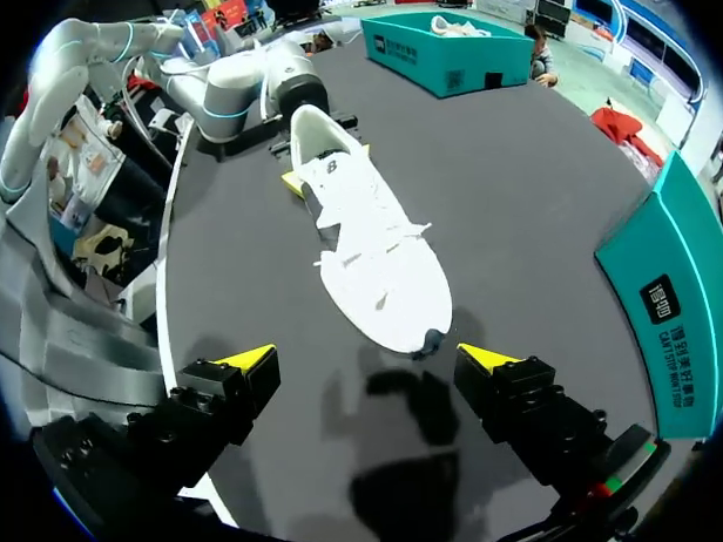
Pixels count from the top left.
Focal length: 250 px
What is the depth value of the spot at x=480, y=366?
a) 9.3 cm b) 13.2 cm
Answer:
a
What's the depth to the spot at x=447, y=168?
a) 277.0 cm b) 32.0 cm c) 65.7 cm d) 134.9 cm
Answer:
b
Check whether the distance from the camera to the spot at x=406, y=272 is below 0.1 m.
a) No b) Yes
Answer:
a
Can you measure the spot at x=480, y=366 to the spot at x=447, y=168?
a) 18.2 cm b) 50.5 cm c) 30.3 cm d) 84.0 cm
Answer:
c
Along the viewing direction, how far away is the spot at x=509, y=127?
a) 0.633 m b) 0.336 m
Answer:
b
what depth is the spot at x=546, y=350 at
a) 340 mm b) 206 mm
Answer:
b
